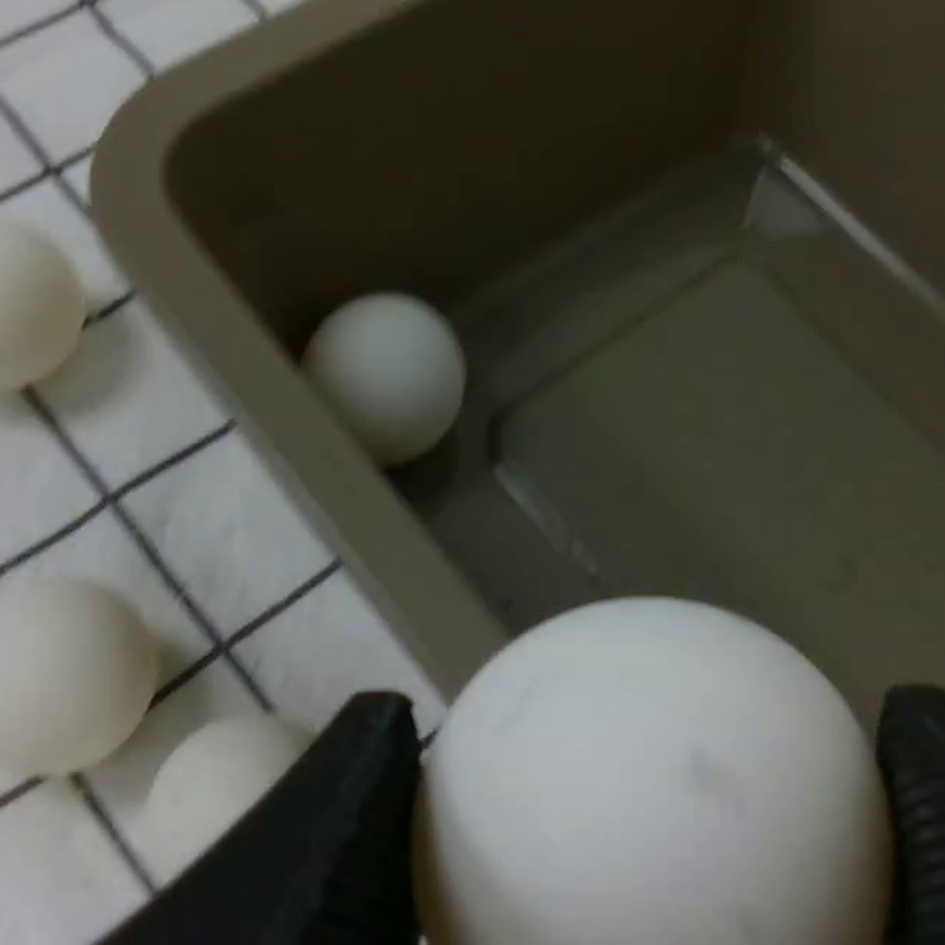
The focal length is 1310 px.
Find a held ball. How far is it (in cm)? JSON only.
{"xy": [647, 772], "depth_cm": 9.7}
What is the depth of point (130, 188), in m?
0.255
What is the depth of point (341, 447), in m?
0.235
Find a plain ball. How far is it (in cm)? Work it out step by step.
Position in the image: (387, 375)
Edges: (341, 304), (445, 436)
Apparent size = sqrt((445 - 341)^2 + (436 - 304)^2) = 168 px
Real size: about 4.0 cm
Depth = focal length * real size / apparent size = 1310 * 4.0 / 168 = 31.2 cm
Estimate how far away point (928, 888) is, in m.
0.098
